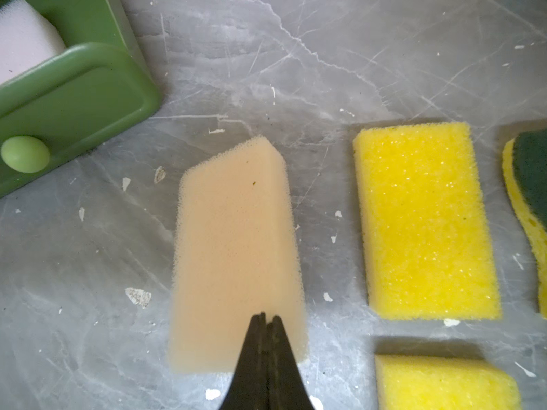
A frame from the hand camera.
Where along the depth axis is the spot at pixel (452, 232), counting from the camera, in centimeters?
14.8 cm

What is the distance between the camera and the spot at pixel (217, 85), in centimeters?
19.1 cm

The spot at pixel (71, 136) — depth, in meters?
0.166 m

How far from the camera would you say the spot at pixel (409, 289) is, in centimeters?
14.6 cm

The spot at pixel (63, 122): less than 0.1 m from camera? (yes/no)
no

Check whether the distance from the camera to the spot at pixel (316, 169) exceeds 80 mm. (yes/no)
yes

